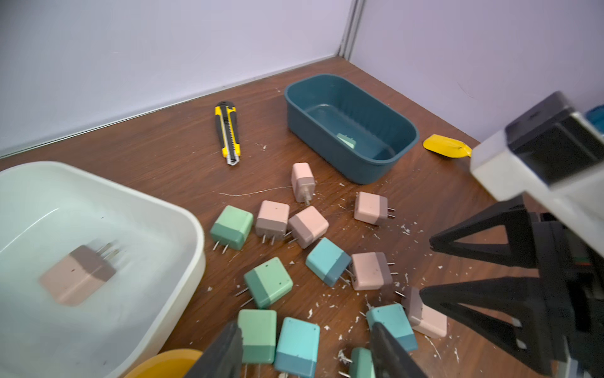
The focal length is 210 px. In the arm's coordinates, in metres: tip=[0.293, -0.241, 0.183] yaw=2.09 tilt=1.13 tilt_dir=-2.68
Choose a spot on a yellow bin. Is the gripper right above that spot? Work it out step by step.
Yellow bin: at (170, 364)
Going straight down, the gripper lands at: (284, 356)
Offset right in the image ≈ -0.092 m
Offset up in the image ≈ -0.008 m
Image right, in the arm's axes = (cos(yaw), sin(yaw)) = (cos(2.09), sin(2.09)) = (-0.496, 0.868)
Image up, in the arm's axes = (-sin(yaw), cos(yaw)) = (-0.868, -0.496)
Move = offset right * image right + offset up * image up = -0.092 * (-0.496, 0.868) + (-0.008) * (-0.868, -0.496) = (0.053, -0.076) m
New position = tip + move = (0.293, -0.241) + (0.053, -0.076) = (0.346, -0.317) m
Length of the move = sqrt(0.053^2 + (-0.076)^2) = 0.093 m
Lined up (within 0.02 m)? 0.093 >= 0.02, so no
